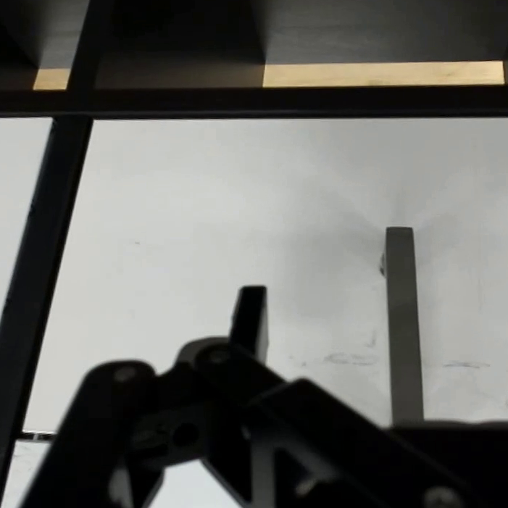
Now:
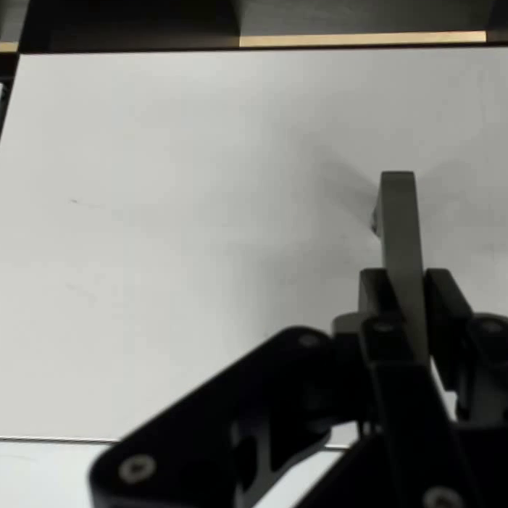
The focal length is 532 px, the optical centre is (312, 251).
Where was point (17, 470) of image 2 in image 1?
hidden
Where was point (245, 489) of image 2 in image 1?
on the gripper
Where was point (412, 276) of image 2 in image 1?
moved
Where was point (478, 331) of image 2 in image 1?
on the gripper
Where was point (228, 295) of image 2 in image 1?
hidden
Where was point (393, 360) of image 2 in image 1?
on the gripper
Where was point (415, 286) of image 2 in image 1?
moved
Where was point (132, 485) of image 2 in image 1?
on the gripper
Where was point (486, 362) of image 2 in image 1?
on the gripper
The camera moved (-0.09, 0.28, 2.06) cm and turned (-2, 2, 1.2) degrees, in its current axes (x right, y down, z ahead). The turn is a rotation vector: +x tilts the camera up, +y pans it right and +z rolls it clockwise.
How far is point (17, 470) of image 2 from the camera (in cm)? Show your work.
In image 1: hidden, so can't triangulate
Depth ≈ 20.8 cm
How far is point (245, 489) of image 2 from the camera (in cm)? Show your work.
In image 1: it moves with the camera, so can't triangulate
Depth ≈ 9.1 cm
